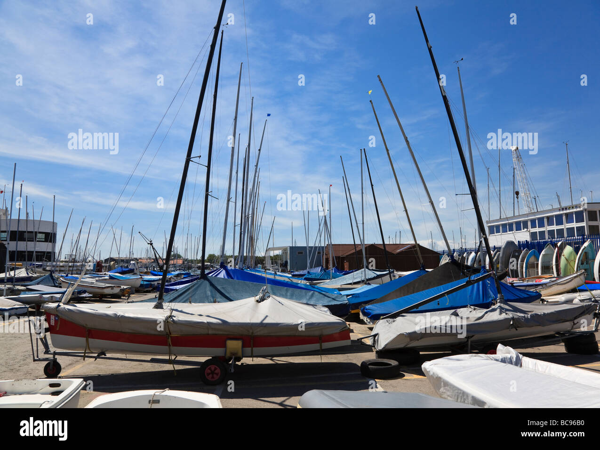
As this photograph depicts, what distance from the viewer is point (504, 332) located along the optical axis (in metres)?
10.2

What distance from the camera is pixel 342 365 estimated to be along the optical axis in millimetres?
10454

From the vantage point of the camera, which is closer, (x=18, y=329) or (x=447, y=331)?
(x=447, y=331)

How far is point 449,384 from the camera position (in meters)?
5.82

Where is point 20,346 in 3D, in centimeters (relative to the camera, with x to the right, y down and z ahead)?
(-919, 399, 1283)

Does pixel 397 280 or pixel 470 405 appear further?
pixel 397 280

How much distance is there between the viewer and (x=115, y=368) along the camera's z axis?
33.2ft

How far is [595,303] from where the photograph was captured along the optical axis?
11188mm

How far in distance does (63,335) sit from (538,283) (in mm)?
24520

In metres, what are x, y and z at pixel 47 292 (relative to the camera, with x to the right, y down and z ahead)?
(-14.68, 3.90, 22.66)

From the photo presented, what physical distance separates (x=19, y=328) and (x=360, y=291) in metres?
14.8

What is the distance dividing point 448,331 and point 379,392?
5647 millimetres

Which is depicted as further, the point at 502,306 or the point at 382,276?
the point at 382,276

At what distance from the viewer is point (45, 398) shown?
16.2 feet

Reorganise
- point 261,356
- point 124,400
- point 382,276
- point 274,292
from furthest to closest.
point 382,276
point 274,292
point 261,356
point 124,400

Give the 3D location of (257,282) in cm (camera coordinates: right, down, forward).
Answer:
(-168, 229, 1546)

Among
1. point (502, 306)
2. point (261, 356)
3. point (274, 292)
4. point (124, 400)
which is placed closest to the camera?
point (124, 400)

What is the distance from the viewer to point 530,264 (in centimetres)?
3486

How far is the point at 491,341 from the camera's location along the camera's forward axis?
1031 centimetres

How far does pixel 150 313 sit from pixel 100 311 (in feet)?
3.65

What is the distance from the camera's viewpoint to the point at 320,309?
11.2m

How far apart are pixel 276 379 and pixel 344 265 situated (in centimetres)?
5097

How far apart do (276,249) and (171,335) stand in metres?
53.8
